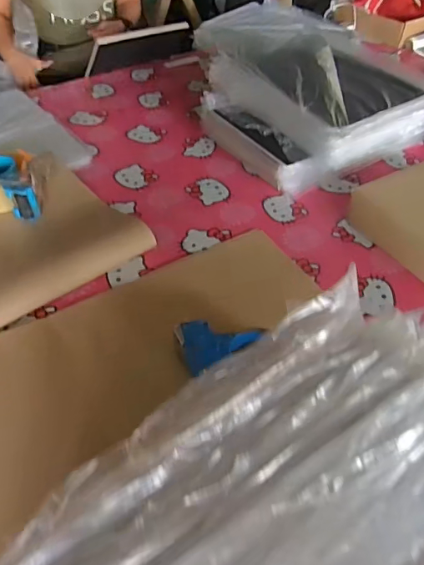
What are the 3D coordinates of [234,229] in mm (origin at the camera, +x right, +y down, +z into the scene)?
(40, -95, 832)

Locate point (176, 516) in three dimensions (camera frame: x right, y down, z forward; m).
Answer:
(-0.011, 0.075, 0.151)

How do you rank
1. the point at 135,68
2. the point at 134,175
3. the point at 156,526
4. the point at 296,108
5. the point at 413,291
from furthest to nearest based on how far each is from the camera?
the point at 135,68 → the point at 134,175 → the point at 296,108 → the point at 413,291 → the point at 156,526

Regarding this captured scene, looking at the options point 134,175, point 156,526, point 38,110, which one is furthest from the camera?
point 38,110

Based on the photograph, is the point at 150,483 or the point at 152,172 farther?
the point at 152,172

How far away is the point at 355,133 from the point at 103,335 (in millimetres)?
557

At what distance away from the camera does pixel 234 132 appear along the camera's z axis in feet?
3.162

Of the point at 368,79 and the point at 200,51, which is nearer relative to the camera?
the point at 368,79

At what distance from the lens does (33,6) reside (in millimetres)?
1358

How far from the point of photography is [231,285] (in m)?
0.742

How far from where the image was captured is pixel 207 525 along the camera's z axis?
147mm

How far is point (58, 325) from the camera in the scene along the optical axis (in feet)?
2.246

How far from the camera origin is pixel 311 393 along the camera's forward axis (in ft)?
0.582

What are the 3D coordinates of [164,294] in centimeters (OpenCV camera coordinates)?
(-7.3, 1.8, 73.1)

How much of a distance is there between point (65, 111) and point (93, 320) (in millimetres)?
653

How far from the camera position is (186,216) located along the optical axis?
853 mm

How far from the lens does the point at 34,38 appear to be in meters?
1.302

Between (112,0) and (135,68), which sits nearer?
(135,68)

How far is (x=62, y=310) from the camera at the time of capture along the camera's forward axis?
0.711 metres

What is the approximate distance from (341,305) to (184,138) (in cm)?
90.6

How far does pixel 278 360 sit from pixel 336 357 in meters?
0.026

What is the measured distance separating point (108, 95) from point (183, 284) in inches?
27.00

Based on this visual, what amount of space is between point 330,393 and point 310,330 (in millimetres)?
31
